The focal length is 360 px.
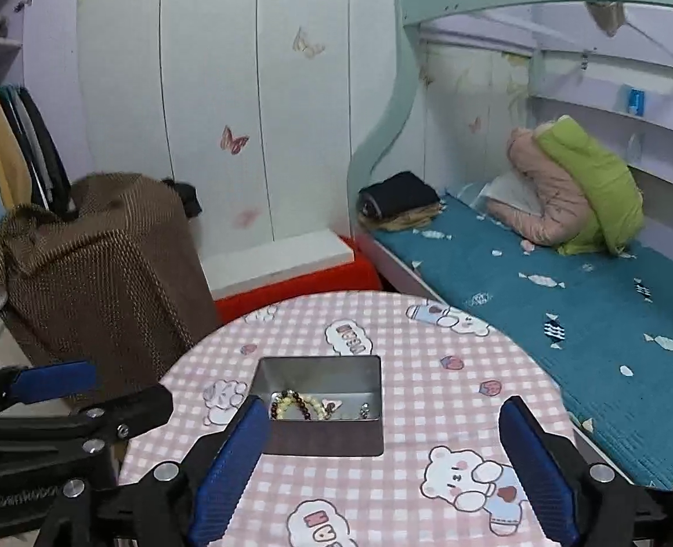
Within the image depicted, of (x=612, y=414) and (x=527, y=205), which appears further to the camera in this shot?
(x=527, y=205)

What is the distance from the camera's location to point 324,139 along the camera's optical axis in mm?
1522

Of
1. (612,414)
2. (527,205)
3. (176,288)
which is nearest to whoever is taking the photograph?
(612,414)

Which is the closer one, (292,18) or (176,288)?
(176,288)

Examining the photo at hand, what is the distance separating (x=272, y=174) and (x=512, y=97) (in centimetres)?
138.9

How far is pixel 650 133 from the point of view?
108.1cm

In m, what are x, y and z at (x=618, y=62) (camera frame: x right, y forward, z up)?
(1.333, 1.130, 1.120)

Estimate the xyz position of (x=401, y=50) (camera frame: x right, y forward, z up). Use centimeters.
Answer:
(26.1, 139.9, 103.2)

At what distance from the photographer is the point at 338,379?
1.369ft

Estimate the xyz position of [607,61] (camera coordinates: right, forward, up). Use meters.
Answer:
(1.310, 1.192, 1.145)

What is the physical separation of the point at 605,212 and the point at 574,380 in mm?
808

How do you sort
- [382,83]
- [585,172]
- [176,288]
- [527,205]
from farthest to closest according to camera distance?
[382,83] → [527,205] → [585,172] → [176,288]

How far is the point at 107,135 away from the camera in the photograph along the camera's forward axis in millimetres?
1164

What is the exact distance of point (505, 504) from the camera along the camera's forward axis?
10.60 inches

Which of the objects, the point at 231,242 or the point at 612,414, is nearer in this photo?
the point at 612,414

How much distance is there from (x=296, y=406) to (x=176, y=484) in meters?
0.37

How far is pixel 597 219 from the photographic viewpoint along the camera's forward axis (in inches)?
44.35

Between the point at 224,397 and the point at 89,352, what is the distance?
595mm

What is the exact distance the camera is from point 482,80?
1.60m

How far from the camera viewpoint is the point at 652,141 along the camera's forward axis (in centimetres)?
108.1

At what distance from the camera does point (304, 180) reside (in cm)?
157.5

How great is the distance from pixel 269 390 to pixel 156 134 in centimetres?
127.5

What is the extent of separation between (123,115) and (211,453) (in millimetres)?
1533
